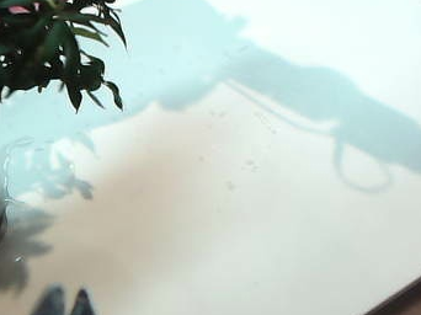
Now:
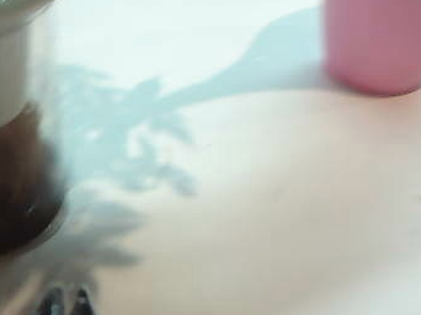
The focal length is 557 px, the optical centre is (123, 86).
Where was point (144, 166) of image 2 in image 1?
[56, 181]
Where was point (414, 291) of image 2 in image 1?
[214, 250]
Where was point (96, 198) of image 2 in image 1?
[26, 208]
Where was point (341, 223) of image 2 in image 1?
[179, 208]
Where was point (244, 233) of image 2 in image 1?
[119, 224]
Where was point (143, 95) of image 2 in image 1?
[54, 115]
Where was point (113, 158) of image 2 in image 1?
[35, 175]
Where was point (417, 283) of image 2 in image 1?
[217, 245]
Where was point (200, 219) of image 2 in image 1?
[92, 217]
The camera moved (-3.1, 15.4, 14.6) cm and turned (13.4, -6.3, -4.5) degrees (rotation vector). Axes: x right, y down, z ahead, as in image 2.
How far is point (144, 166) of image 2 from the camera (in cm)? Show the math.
Same point in image 1: (56, 181)
Lens distortion: small
Corrected for the turn = (56, 181) rotated by (-13.4, 6.3, 4.5) degrees = (102, 318)
Disparity in y = 318 − 166 = 152 px
Pixels from centre = 318 − 86 = 232 px
Depth = (focal length × move down − pixels from centre × move ahead) / disparity = (557 × 15.4 − 232 × 14.6) / 152 = (8577.8 − 3387.2) / 152 = 5190.6 / 152 = 34.1 cm
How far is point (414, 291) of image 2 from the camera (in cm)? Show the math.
Same point in image 1: (214, 250)
Lens distortion: small
Corrected for the turn = (214, 250) rotated by (-13.4, 6.3, 4.5) degrees = (271, 422)
Disparity in x = 271 − 414 = -143 px
Pixels from centre = 271 − 123 = 148 px
Depth = (focal length × move right − pixels from centre × move ahead) / disparity = (557 × (-3.1) − 148 × 14.6) / (-143) = (-1726.7 − 2160.8) / (-143) = -3887.5 / (-143) = 27.2 cm
